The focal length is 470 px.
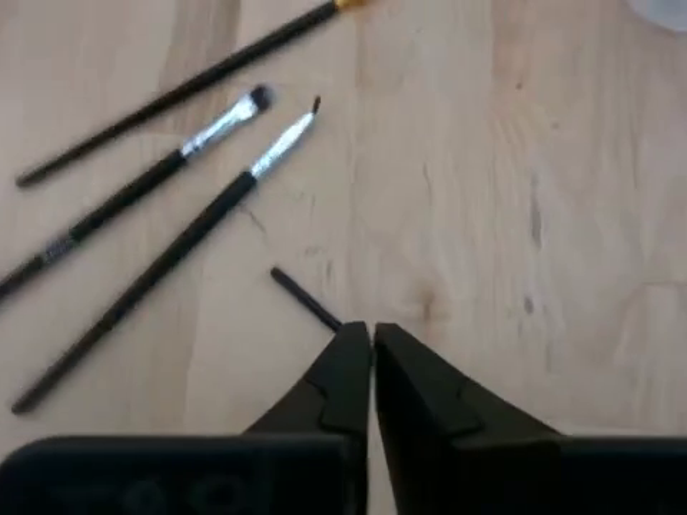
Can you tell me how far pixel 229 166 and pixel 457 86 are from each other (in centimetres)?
8.7

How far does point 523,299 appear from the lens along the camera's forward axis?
14.8cm

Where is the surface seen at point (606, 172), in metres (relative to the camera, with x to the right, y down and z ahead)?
(0.089, -0.029, 0.159)

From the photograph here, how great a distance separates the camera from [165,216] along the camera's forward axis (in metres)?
0.16

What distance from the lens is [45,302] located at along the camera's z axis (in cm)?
15.0

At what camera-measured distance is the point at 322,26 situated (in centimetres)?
17.5

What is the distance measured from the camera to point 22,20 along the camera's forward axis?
0.584ft

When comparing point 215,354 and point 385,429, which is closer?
point 385,429

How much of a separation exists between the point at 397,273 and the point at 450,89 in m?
0.07

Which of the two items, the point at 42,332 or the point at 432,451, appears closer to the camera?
the point at 432,451

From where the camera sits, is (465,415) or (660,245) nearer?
(465,415)

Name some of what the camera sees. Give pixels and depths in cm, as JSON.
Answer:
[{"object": "thin dark brush", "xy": [301, 298], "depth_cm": 14.8}]

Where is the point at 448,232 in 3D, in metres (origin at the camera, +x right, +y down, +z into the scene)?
(0.035, -0.008, 0.154)

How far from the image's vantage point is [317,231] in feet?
0.51

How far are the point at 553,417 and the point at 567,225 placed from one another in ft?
0.20

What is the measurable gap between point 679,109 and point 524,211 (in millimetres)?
68

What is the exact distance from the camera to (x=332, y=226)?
0.15m

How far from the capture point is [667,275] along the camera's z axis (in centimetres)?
15.0
